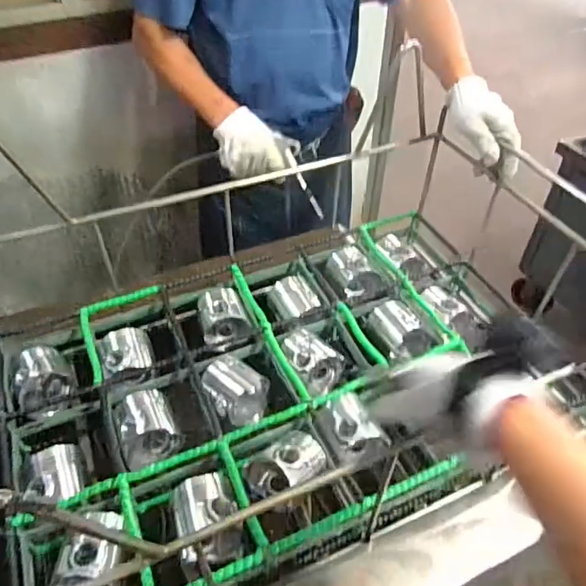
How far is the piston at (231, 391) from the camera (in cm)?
78.5
